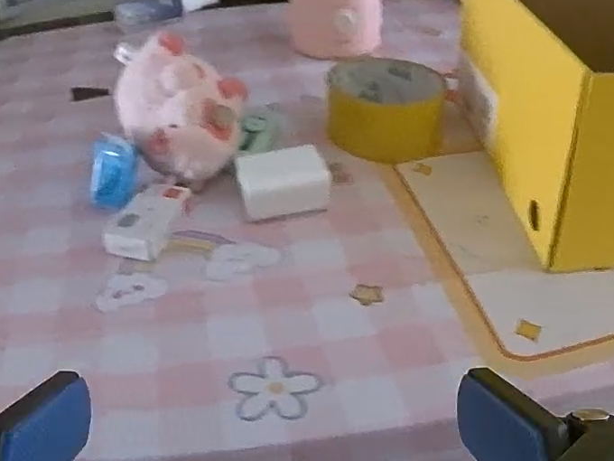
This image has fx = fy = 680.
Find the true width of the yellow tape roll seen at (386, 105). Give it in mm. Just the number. 78
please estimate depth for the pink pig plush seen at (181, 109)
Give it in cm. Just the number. 40.2
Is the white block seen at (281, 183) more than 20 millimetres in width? yes
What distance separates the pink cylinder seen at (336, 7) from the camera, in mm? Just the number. 575
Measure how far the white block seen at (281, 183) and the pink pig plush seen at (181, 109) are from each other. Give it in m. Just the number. 0.076
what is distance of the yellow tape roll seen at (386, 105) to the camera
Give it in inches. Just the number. 17.0
